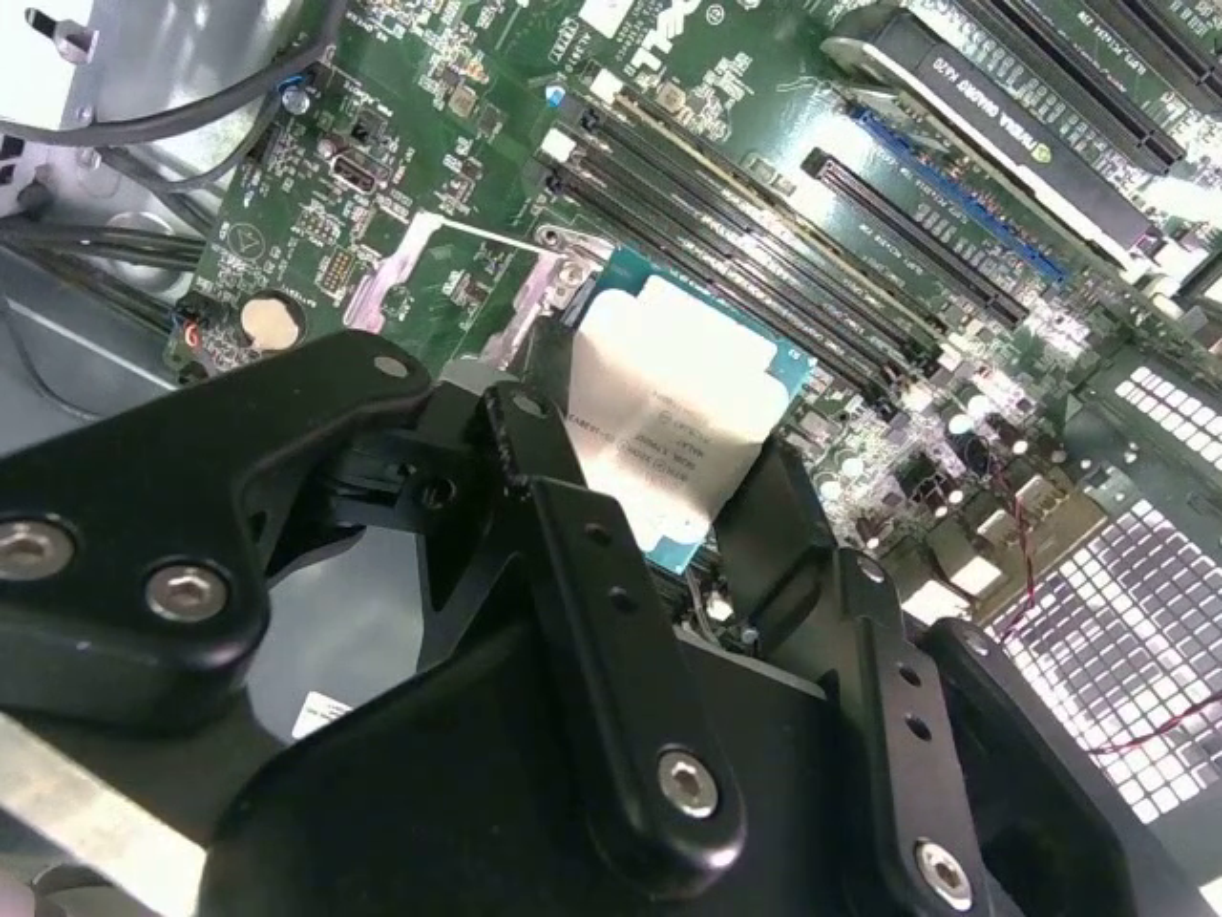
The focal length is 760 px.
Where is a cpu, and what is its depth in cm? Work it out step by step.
Location: (673, 426)
Opposite edges: (571, 362), (745, 472)
Apparent span = √((745 − 571)² + (472 − 362)²) = 206 px
True span ≈ 4.0 cm
Distance from the camera = focal length × true span / apparent span = 760 × 4.0 / 206 = 14.8 cm
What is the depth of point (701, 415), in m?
0.14
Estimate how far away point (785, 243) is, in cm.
25.2
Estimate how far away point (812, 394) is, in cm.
28.0
